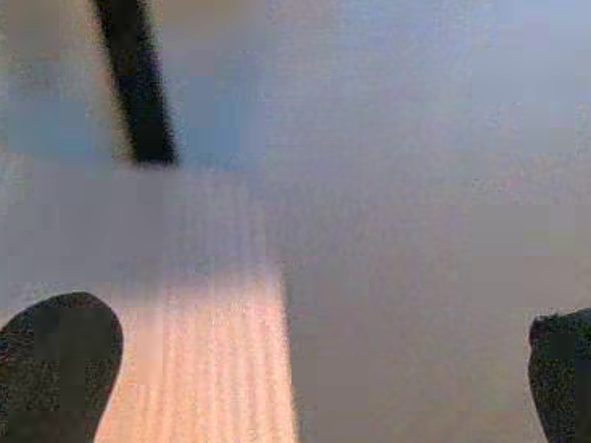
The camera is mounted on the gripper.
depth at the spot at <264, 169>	352 mm
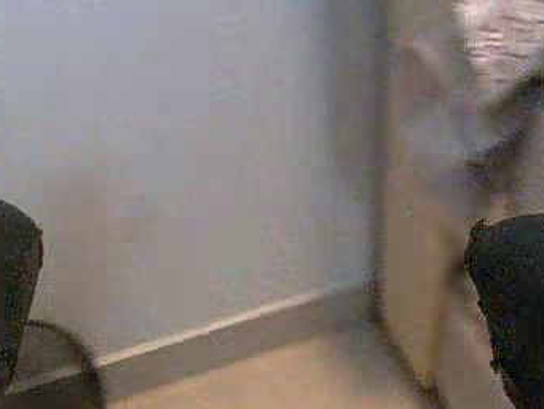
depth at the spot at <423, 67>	477 mm
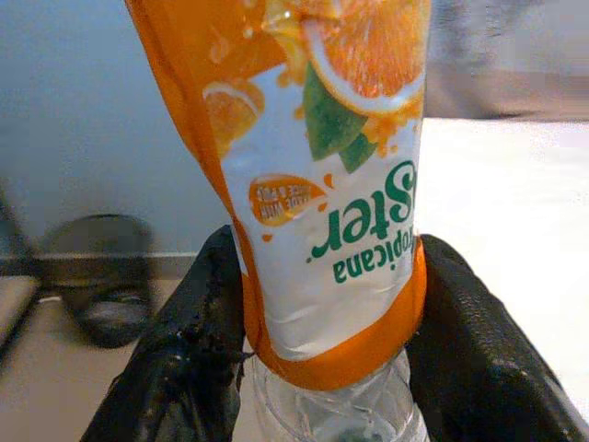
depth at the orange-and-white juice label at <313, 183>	58 mm
